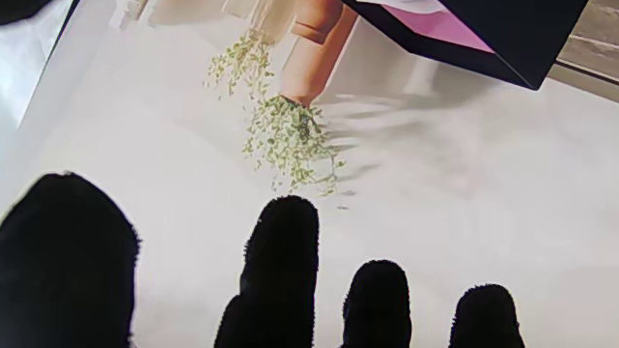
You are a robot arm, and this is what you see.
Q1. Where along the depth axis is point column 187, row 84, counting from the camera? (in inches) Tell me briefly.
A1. In this image, the depth of point column 187, row 84 is roughly 36.0 inches.

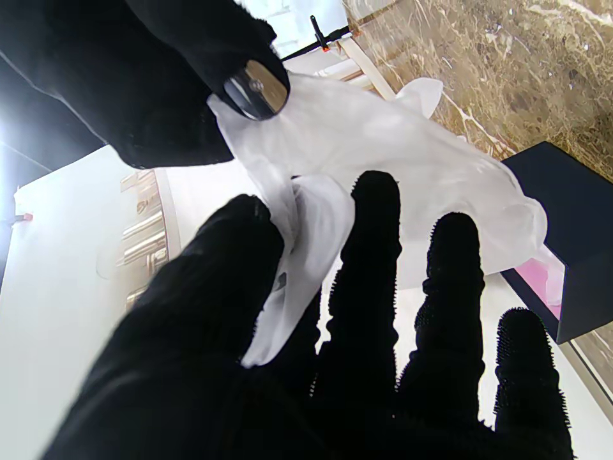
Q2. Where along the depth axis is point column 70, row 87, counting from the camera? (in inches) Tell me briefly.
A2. In this image, the depth of point column 70, row 87 is roughly 4.8 inches.

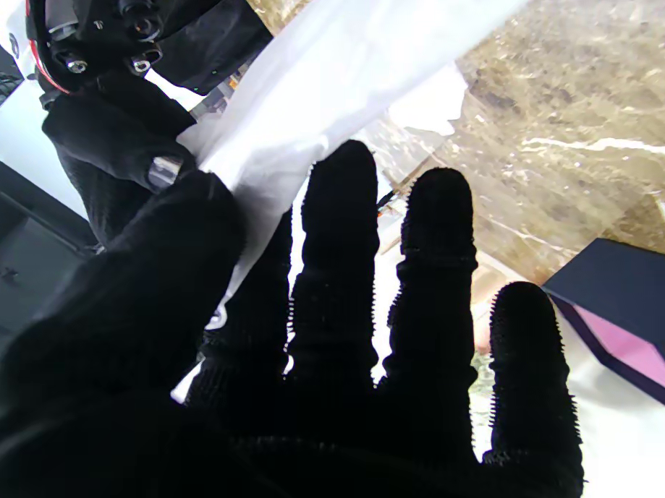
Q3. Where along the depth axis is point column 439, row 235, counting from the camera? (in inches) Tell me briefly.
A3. In this image, the depth of point column 439, row 235 is roughly 4.7 inches.

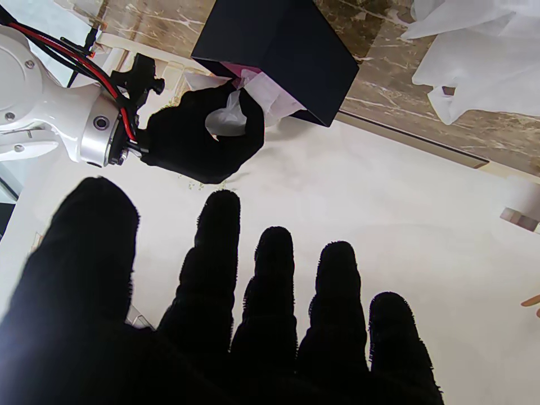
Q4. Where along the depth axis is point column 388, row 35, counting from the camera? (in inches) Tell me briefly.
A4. In this image, the depth of point column 388, row 35 is roughly 10.9 inches.

